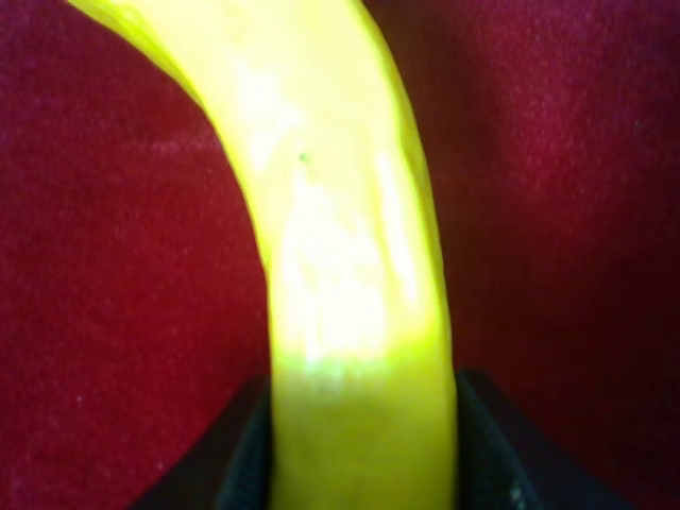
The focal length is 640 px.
**distance pixel <626, 162> and the banana at <351, 267>
A rough figure will do. Write numbers in words.**
ninety-six millimetres

**What's the z-distance of pixel <97, 216> from the camera? A rough figure will do. Write numbers in words.**
one hundred seventy-four millimetres

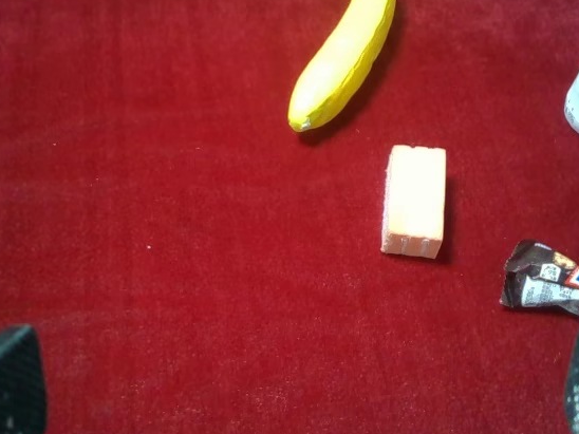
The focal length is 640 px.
**distance the banana at <349, 40> and pixel <98, 432>
A rough figure will do. Write numbers in words.**
two hundred eighty-one millimetres

**What's the z-distance of pixel <174, 208> from the camera? A rough figure will do. Write numbers in words.**
four hundred eight millimetres

